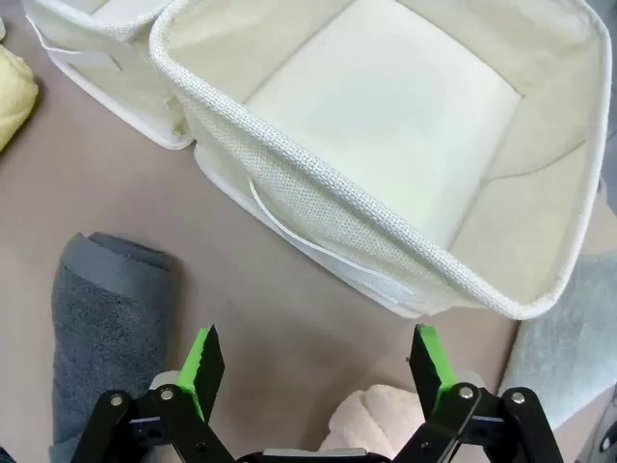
depth to the pink roll @ column 370, row 415	19 centimeters
deeper of the grey roll @ column 107, row 318 and the point at column 176, row 163	the point at column 176, row 163
camera range to the point at column 62, row 377	16 centimeters
the point at column 460, row 384 range from camera	9 centimeters
farther from lens, the point at column 143, row 330 or the point at column 445, row 43	the point at column 445, row 43
distance camera to the point at column 361, row 305	26 centimeters
Euclidean the point at column 445, row 43–the grey roll @ column 107, row 318	38 centimeters
